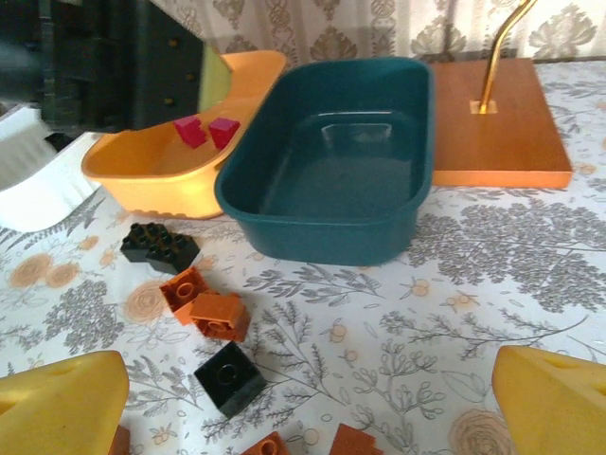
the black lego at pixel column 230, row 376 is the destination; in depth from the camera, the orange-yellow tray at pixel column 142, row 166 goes closer
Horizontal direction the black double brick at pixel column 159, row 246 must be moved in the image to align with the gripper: right.
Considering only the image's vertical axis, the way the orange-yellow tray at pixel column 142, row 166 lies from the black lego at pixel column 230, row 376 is up.
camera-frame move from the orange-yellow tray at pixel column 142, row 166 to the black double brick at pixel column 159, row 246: 5.9 centimetres to the right, 8.7 centimetres down and 10.0 centimetres back
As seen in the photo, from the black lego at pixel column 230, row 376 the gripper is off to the right.
